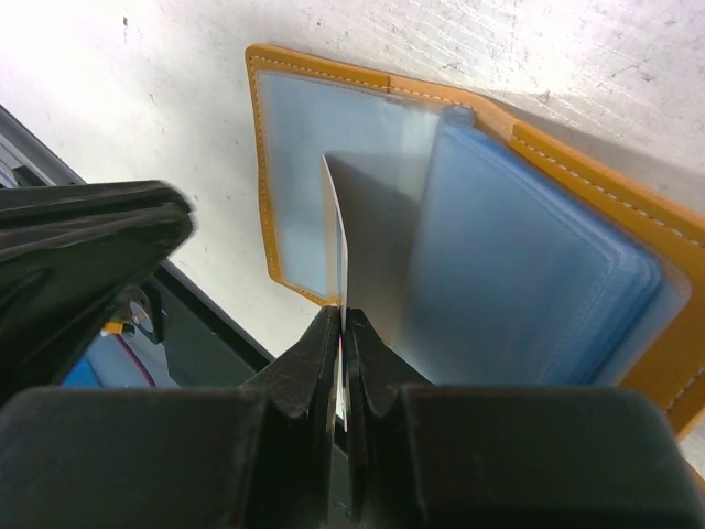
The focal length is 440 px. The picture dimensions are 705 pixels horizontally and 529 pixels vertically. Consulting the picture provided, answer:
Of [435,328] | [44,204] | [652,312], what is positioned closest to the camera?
[652,312]

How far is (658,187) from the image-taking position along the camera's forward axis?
9.5 cm

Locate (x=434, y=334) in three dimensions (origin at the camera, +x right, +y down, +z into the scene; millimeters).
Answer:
(24, 21, 125)

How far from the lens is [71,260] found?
0.106m

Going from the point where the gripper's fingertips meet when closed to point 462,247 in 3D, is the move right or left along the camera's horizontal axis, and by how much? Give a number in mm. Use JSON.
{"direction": "right", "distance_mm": 30}

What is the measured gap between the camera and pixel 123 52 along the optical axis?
201mm

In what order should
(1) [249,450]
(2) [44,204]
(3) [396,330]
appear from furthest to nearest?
(3) [396,330]
(2) [44,204]
(1) [249,450]

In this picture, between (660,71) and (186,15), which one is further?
(186,15)

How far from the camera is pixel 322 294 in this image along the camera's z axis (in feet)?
0.606

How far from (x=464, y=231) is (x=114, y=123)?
0.731ft

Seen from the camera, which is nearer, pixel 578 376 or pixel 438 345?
pixel 578 376

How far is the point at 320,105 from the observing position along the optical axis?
13.8 cm

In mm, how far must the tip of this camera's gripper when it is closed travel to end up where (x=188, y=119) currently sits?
117

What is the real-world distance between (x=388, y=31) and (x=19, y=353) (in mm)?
135

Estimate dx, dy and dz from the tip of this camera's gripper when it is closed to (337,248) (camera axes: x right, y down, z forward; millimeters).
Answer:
(-1, -24, 2)

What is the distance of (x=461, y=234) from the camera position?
105mm

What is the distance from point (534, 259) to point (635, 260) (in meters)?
0.020

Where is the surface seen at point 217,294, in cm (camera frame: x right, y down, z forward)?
(-8.1, 1.9, 26.3)

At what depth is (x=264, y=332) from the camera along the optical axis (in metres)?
0.248

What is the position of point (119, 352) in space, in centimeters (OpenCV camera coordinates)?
(-26.6, 10.3, 49.7)

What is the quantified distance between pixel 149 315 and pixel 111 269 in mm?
244

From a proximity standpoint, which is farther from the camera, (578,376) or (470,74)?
(470,74)

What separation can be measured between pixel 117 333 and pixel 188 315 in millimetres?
194

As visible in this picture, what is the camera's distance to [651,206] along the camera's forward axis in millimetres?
75

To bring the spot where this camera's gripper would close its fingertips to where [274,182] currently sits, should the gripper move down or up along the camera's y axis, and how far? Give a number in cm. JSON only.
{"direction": "up", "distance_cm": 5.0}

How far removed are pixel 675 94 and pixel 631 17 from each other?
0.018 meters

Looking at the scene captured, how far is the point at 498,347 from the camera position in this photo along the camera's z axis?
0.340 feet
